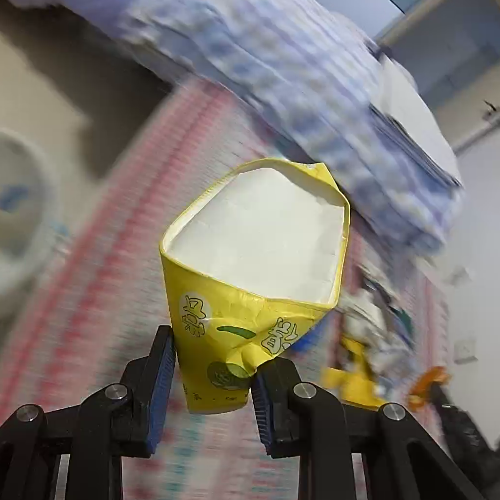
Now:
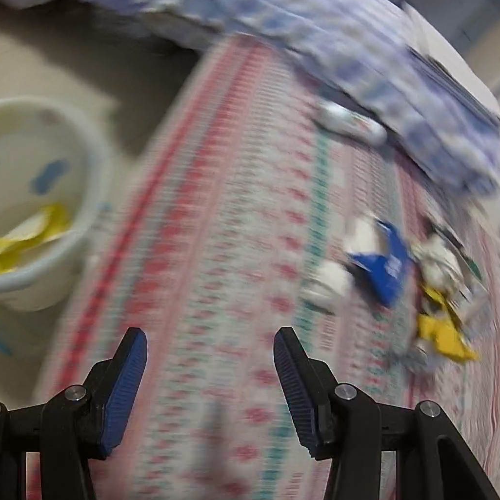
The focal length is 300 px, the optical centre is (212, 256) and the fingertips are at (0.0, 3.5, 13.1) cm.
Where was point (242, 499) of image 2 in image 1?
out of view
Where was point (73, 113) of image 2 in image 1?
[38, 147]
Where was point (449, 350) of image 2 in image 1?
[357, 400]
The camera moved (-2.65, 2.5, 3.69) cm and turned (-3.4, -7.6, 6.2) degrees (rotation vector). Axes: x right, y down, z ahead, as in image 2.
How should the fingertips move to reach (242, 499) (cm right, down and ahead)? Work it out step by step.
In image 1: out of view, so can't triangulate
Depth ≈ 15.9 cm
Right of the camera ≈ 2.1 cm
Down from the camera ≈ 17.0 cm
From the fingertips = (right, down, depth) - fingertips = (2.1, 17.0, 15.9) - (0.0, 3.5, 13.1) = (2.1, 13.5, 2.8) cm
Would closing now pinch that exact spot? no
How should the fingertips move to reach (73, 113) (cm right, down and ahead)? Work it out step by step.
In image 1: (38, 147)
Lens distortion: too large to triangulate
Depth ≈ 23.4 cm
Right of the camera ≈ -12.8 cm
Down from the camera ≈ -13.3 cm
From the fingertips = (right, down, depth) - fingertips = (-12.8, -13.3, 23.4) - (0.0, 3.5, 13.1) = (-12.8, -16.8, 10.3) cm
Would closing now pinch that exact spot? no
